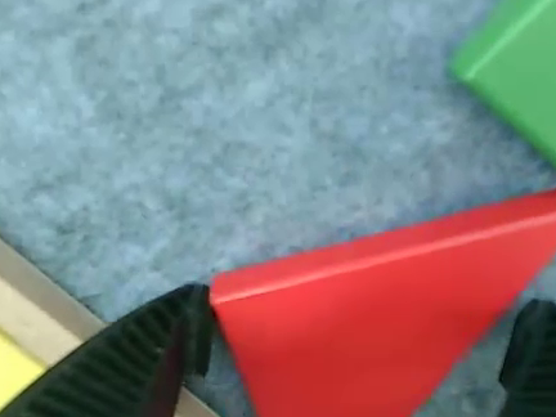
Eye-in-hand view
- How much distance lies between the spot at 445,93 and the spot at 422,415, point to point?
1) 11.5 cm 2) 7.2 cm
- 2) 7.2 cm
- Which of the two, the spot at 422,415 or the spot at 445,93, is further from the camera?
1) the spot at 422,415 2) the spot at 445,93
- 1) the spot at 422,415
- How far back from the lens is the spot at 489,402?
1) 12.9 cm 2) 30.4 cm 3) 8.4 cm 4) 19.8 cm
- 1) 12.9 cm
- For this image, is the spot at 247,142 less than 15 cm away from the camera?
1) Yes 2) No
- 1) Yes
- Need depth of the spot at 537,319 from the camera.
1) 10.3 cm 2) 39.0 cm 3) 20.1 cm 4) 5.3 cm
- 1) 10.3 cm
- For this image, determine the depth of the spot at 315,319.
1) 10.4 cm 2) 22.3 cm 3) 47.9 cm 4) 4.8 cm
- 1) 10.4 cm
